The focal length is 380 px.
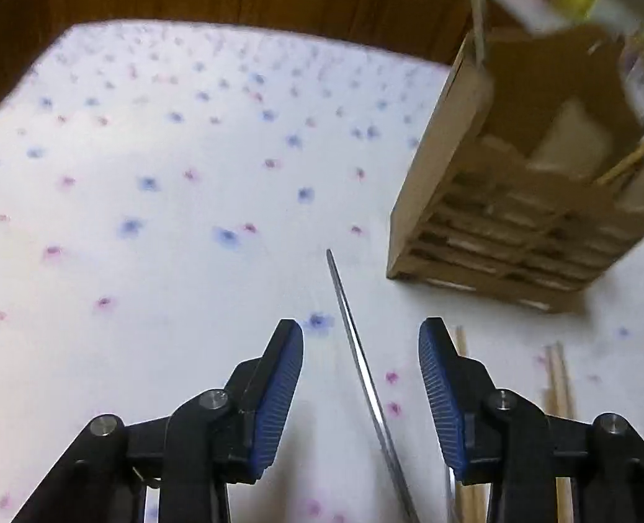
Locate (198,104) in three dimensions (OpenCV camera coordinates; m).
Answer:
(-0.108, -0.131, 0.296)

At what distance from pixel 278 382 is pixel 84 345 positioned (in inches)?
5.70

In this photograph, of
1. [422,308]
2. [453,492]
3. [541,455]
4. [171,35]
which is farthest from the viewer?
[171,35]

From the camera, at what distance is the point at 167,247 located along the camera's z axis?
21.8cm

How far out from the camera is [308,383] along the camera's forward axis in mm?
192

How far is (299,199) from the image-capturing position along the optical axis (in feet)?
0.85

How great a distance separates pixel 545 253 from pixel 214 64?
13.32 inches

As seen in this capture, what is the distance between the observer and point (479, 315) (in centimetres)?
23.6

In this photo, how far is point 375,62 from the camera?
0.41 m

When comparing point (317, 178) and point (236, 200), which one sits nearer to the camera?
point (236, 200)

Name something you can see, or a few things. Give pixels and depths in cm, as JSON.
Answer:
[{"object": "thin silver metal utensil handle", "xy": [365, 383], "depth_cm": 19.7}, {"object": "counter", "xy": [85, 172], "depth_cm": 23.3}, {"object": "slatted light-wood utensil caddy", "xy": [526, 209], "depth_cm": 17.3}]

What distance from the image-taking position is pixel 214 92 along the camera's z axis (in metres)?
0.31

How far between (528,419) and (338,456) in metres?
0.12

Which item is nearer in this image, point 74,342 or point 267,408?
point 267,408

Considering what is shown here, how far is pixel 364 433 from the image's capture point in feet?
0.60

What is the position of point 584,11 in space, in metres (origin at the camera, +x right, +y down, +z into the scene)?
(0.727, -0.699, 0.714)

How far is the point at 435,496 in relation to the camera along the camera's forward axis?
0.545 feet
